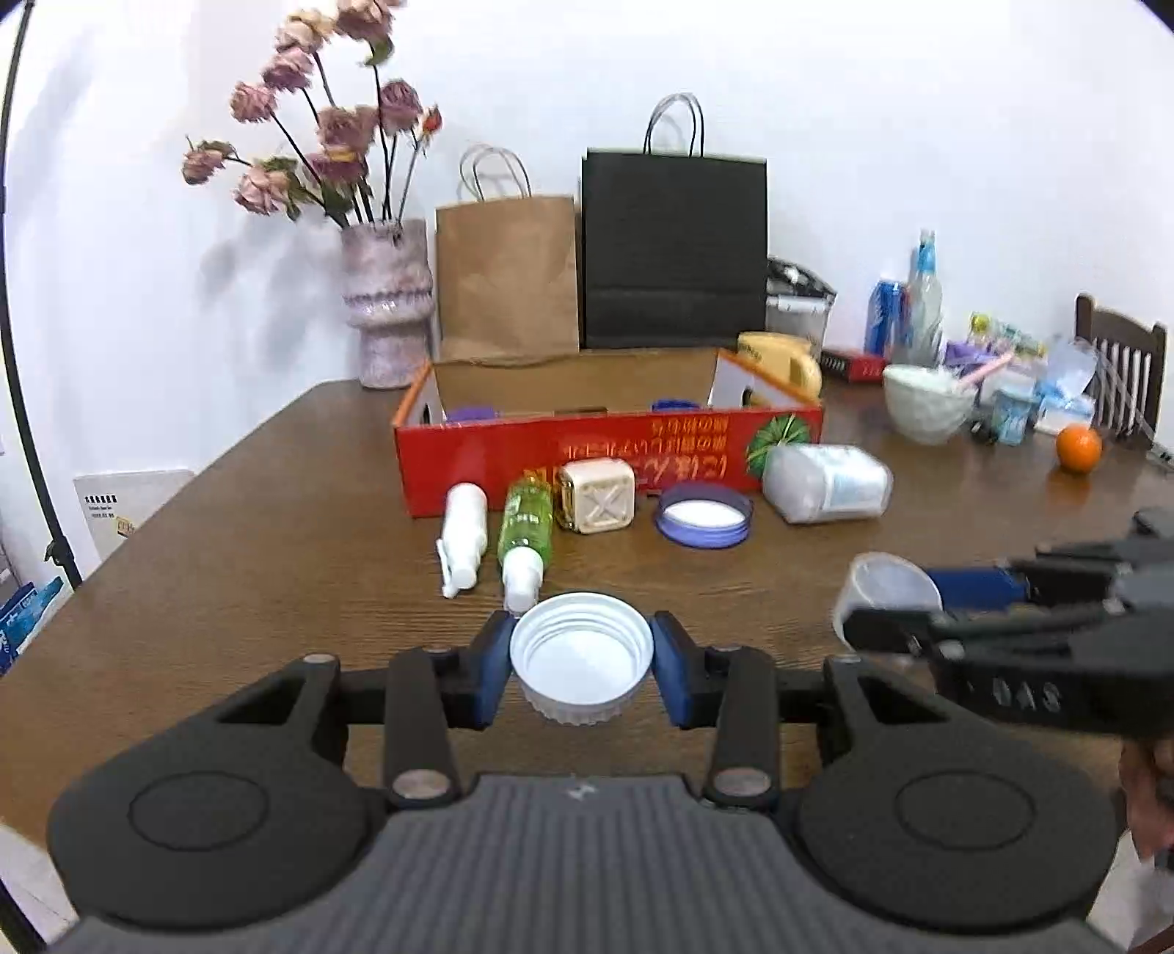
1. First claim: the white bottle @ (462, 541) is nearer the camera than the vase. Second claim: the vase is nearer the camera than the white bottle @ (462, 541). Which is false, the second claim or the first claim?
The second claim.
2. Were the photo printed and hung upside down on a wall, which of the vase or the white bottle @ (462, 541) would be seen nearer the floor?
The vase.
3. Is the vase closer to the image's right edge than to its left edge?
No.
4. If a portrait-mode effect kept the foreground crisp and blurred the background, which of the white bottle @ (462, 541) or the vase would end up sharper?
The white bottle.
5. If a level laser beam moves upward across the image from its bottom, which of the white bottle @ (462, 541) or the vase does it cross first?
The white bottle.
